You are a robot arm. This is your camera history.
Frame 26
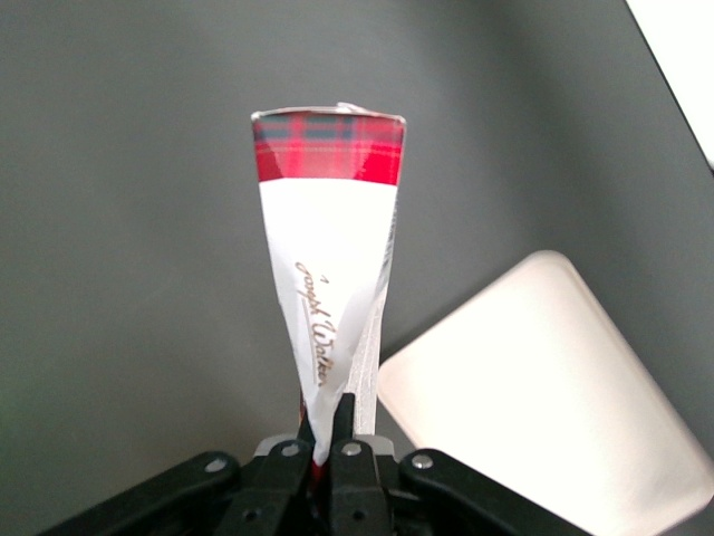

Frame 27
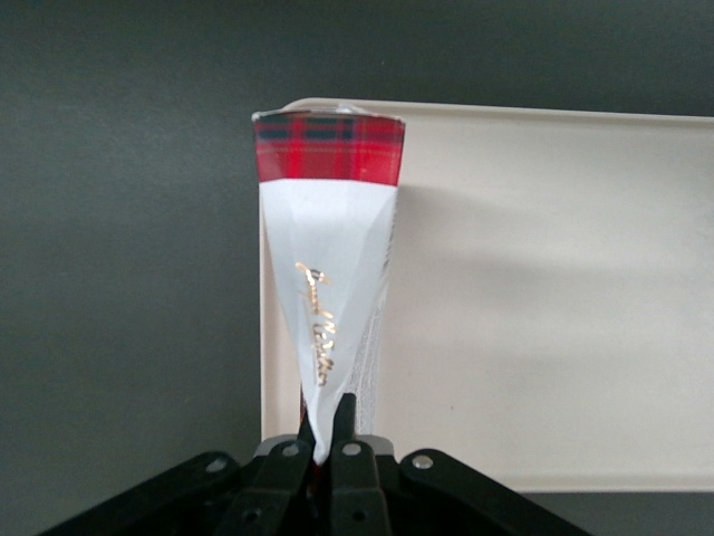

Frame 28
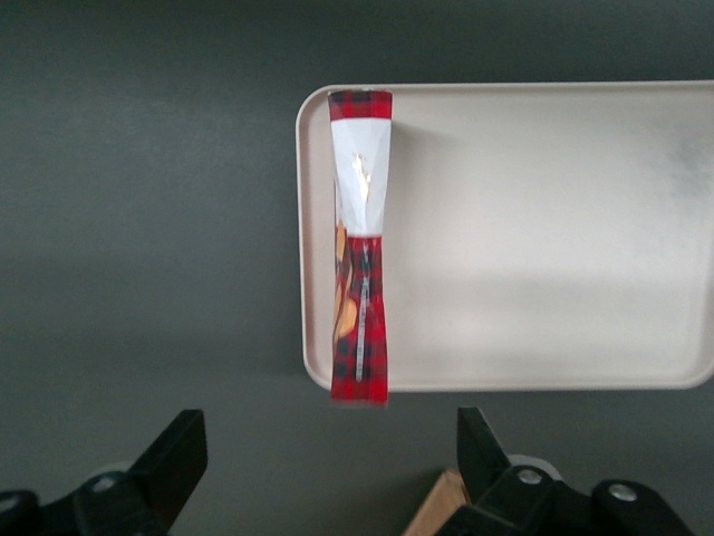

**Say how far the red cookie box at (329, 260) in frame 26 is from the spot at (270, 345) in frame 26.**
41.0 centimetres.

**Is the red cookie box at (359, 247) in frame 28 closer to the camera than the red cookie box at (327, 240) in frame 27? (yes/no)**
No.

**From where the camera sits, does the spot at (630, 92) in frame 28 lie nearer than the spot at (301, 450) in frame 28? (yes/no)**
Yes.

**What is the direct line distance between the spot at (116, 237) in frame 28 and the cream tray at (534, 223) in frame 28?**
37.1 centimetres.

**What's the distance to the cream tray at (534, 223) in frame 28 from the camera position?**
37.4 centimetres.

